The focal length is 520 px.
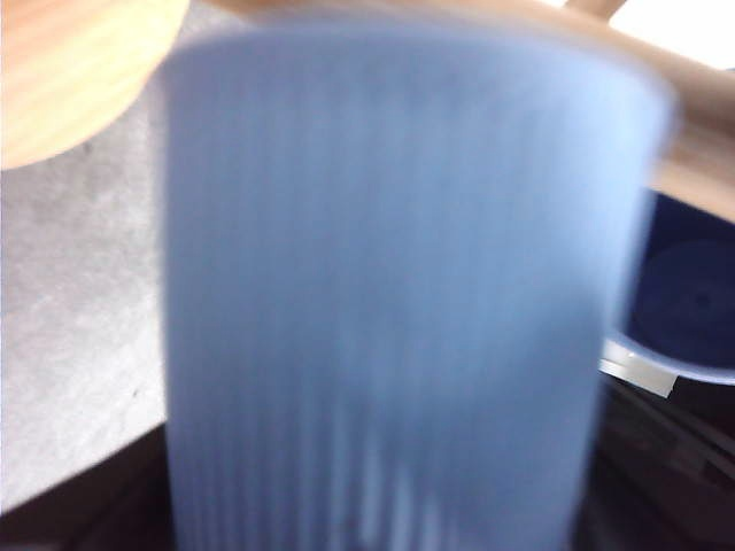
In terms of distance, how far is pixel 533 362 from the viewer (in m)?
0.067

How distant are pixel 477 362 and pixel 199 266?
0.037 metres

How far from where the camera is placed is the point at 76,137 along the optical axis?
0.559ft

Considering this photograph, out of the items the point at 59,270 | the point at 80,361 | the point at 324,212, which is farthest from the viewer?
the point at 80,361

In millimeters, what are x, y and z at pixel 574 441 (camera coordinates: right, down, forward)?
(28, 25, 78)

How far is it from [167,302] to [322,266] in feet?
0.092

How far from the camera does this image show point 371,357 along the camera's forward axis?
0.062 meters

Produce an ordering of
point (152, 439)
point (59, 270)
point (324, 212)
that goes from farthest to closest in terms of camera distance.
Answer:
point (59, 270) > point (152, 439) > point (324, 212)

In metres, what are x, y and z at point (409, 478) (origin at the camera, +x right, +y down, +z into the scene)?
(0.003, 0.026, 0.066)

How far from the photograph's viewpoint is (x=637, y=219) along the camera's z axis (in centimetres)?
7.6

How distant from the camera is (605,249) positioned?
6.9 centimetres

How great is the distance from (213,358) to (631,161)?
0.060m

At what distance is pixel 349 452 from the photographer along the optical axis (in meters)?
0.065

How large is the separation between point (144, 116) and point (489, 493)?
20.8cm

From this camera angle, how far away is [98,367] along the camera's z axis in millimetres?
260

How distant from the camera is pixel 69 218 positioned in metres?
0.199

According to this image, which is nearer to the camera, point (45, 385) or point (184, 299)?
point (184, 299)

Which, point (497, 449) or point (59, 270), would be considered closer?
point (497, 449)

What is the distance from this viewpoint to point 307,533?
6.7cm

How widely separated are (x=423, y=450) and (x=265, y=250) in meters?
0.031

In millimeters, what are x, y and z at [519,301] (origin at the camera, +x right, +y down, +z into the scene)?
(17, 3, 64)

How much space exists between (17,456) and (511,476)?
23.9cm

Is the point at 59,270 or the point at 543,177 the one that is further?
the point at 59,270
